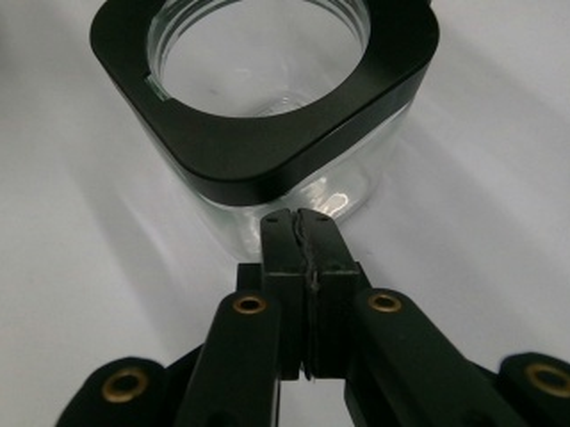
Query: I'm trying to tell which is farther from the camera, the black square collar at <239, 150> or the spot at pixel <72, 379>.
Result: the spot at pixel <72, 379>
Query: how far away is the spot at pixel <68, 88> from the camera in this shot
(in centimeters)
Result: 19.4 centimeters
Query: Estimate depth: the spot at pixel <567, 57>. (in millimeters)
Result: 190 millimeters
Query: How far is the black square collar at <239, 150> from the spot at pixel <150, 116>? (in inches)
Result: 0.9 inches
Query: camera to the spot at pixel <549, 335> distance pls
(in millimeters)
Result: 145 millimeters
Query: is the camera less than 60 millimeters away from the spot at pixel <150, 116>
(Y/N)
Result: N
